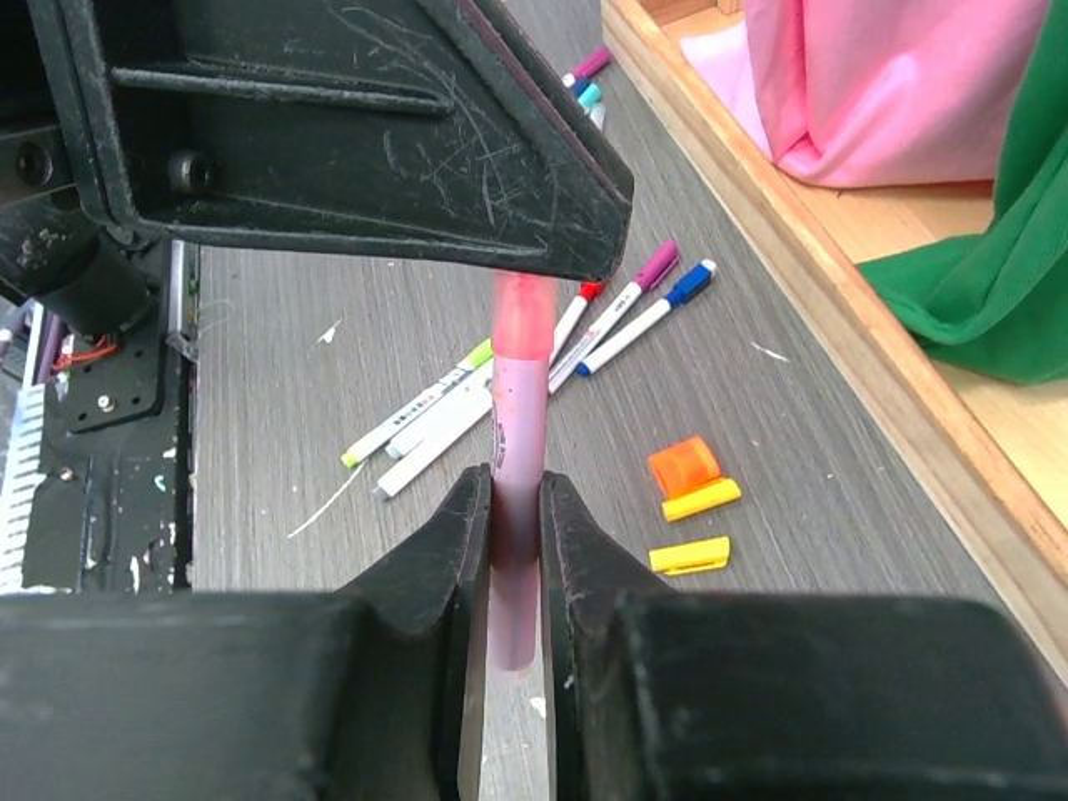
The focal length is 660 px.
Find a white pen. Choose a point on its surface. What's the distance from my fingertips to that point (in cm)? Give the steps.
Where the fingertips would meet: pixel (515, 486), depth ≈ 14.9 cm
White pen: pixel (691, 284), depth ≈ 41.2 cm
Forward = object depth - fingertip depth = 41.2 - 14.9 = 26.3 cm
Right of the fingertips ≈ 10.7 cm
Down from the fingertips ≈ -9.6 cm
Distance = √(forward² + right² + down²) = √(26.3² + 10.7² + (-9.6)²) = 30.0 cm
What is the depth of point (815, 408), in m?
0.377
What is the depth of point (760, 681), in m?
0.031
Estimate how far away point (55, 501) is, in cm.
42.9
